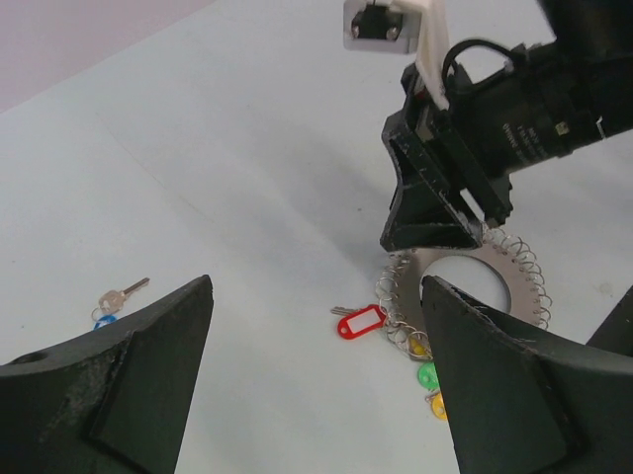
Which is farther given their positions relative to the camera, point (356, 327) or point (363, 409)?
point (356, 327)

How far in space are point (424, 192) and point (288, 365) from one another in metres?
0.20

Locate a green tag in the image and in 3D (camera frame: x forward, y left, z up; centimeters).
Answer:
[427, 375], at (34.2, -9.6, -12.1)

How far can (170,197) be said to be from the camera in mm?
443

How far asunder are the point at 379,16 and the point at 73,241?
1.291 ft

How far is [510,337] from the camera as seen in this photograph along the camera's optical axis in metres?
0.09

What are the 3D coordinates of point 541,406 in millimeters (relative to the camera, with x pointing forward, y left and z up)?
(70, -41, -30)

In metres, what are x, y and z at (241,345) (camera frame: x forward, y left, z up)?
(0.361, 0.073, -0.099)

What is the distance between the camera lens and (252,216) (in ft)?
1.40

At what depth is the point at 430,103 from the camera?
0.21 meters

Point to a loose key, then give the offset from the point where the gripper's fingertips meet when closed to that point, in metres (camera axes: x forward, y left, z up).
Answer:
[118,299], offset (0.237, 0.201, -0.042)

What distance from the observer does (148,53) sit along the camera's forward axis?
22.20 inches

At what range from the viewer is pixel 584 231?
0.41 m

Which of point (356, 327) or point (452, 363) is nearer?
point (452, 363)

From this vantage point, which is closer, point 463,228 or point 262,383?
point 463,228

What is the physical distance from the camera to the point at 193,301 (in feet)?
0.41

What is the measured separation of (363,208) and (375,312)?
0.389 feet

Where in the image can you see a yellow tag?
[438,407]

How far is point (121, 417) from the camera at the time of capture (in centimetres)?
8.2
